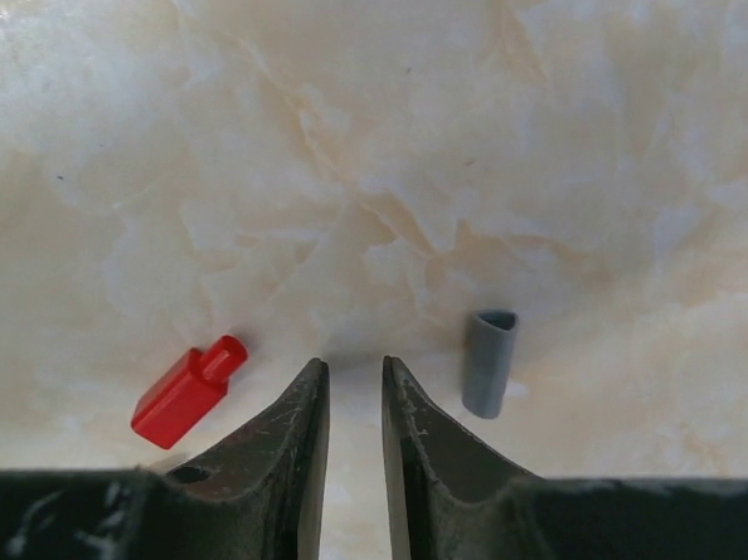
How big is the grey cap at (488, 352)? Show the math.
Actual span ≈ 3.2 cm
Edge pixels: (481, 416), (494, 310)
Apparent span = √((494 - 481)² + (416 - 310)²) = 107 px
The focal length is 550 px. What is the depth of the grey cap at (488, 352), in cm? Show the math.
Distance = focal length × actual span / apparent span = 550 × 3.2 / 107 = 16.4 cm
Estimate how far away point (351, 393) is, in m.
0.160
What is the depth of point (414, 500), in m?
0.077
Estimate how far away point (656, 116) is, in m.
0.137
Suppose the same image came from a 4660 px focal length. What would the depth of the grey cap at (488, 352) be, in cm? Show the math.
Distance = focal length × actual span / apparent span = 4660 × 3.2 / 107 = 139.4 cm
